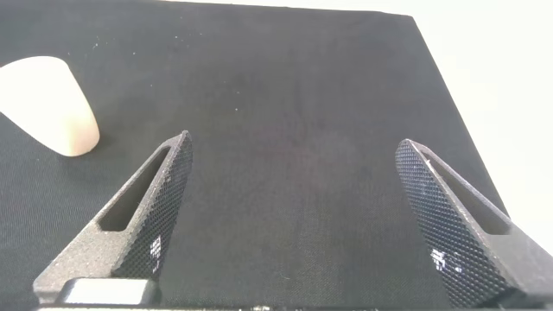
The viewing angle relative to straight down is 37°.
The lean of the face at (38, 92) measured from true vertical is 81°.
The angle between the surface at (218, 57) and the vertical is 89°.
